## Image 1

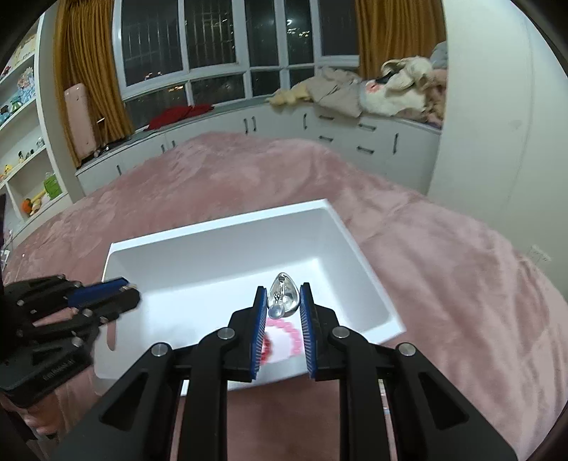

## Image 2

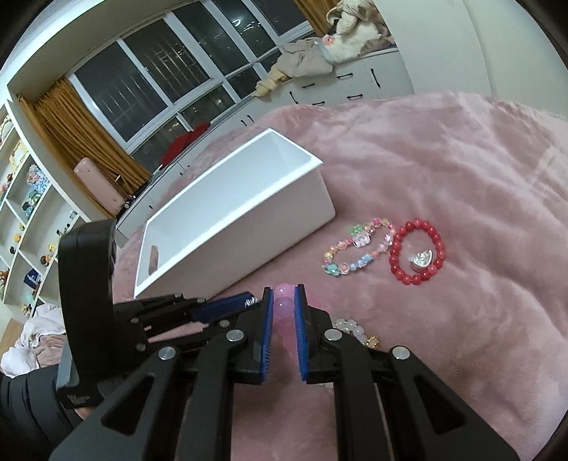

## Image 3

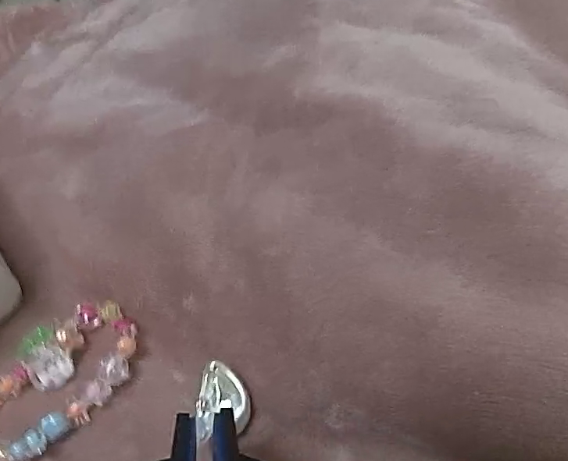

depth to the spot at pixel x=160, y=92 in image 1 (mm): 1469
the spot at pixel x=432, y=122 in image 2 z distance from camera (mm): 267
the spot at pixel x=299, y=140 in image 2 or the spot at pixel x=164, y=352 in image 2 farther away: spot at pixel x=299, y=140 in image 2
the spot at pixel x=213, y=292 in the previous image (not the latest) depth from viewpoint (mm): 298
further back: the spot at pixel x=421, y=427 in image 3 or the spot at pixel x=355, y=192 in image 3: spot at pixel x=355, y=192 in image 3
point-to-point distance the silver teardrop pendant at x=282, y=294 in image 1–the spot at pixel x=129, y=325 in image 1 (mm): 235
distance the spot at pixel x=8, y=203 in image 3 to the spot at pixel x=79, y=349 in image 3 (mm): 133
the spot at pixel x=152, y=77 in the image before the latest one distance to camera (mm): 1602
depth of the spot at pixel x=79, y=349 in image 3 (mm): 176
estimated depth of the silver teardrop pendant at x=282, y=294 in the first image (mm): 122
